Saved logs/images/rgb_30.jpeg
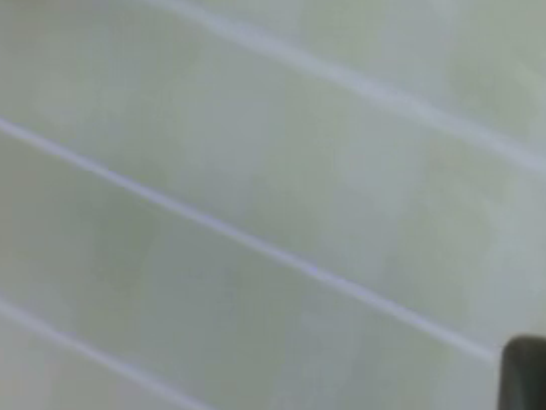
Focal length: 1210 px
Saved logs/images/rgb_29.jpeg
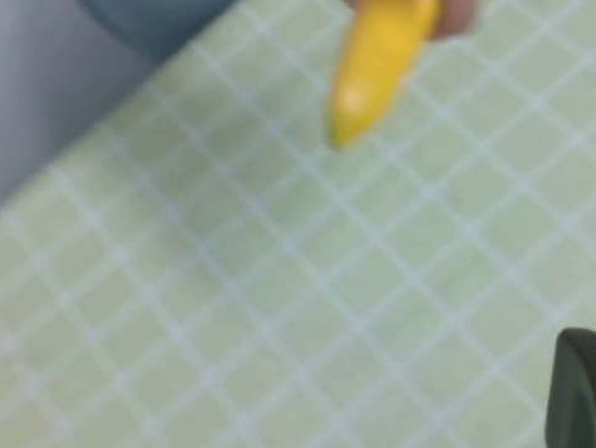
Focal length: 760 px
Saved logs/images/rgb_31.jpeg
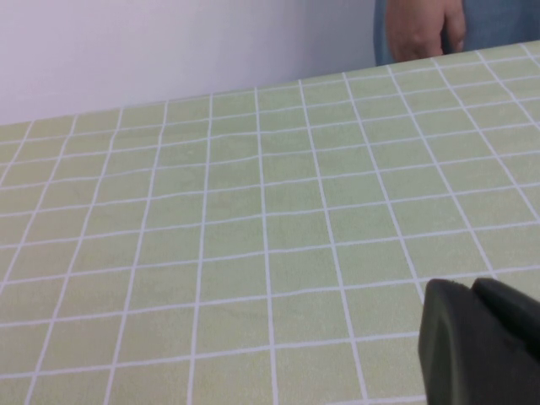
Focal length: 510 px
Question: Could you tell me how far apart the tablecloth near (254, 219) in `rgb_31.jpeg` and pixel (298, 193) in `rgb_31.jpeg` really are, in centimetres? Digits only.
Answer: 4.6

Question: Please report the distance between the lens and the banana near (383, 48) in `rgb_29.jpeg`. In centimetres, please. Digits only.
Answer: 34.7

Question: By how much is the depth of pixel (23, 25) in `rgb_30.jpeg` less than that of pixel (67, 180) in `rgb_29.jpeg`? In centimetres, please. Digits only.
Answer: 23.3

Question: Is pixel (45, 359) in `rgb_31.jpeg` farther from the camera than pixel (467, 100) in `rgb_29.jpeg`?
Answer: no

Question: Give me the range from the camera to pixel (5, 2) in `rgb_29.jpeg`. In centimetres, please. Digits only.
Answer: 76.7

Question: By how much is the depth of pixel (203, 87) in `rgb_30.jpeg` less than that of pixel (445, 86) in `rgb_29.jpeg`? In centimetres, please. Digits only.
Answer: 20.6

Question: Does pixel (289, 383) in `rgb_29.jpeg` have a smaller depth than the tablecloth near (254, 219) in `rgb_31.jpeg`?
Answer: no

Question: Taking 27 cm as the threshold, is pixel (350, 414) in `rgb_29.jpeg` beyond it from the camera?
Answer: yes

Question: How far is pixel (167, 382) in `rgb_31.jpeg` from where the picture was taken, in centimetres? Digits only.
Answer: 31.3

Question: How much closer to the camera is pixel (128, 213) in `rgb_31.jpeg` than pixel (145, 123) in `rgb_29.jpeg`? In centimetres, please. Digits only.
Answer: 18.2

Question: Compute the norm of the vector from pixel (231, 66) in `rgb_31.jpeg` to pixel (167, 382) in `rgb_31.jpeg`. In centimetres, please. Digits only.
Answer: 50.5

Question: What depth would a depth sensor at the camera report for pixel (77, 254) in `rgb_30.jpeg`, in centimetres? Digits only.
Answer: 38.8

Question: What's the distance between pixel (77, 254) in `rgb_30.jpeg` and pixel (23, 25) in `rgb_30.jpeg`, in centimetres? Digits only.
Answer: 7.4

